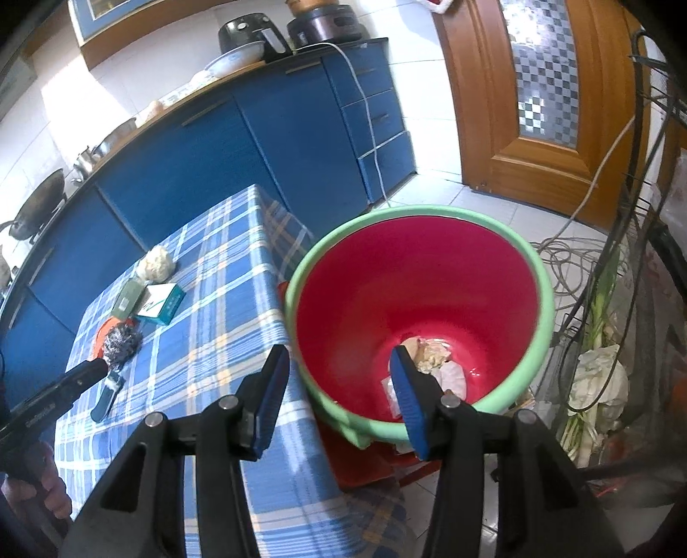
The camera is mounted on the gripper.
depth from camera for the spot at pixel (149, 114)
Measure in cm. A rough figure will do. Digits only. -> 50
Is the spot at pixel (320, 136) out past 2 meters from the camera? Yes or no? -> no
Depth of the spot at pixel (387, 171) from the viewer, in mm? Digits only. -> 1180
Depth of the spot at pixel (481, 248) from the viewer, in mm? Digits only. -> 263
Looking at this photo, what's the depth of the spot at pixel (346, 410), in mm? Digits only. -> 177
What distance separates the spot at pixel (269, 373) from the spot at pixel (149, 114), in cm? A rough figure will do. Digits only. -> 85
